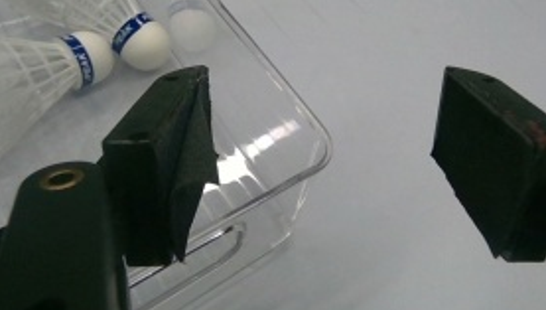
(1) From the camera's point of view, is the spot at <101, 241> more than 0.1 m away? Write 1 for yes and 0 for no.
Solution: 0
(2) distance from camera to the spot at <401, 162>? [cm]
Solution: approx. 23 cm
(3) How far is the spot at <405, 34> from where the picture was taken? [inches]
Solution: approx. 11 in
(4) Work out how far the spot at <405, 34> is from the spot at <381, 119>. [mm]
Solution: approx. 76 mm
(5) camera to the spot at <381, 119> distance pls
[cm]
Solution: approx. 24 cm
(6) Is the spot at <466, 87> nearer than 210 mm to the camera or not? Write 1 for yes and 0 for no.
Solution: 1
